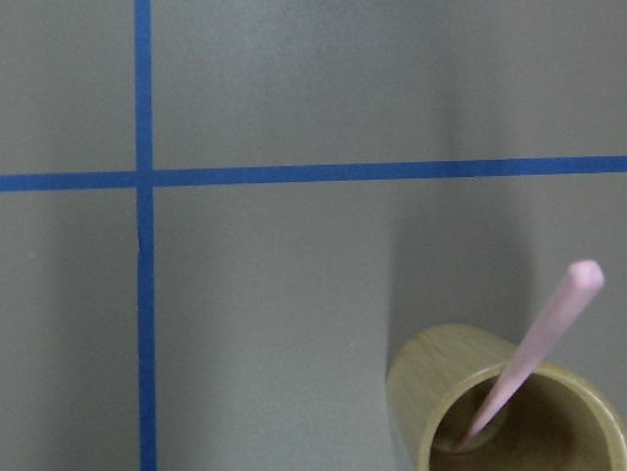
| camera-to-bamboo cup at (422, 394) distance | 24 cm |
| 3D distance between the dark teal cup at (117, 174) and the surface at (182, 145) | Not found |
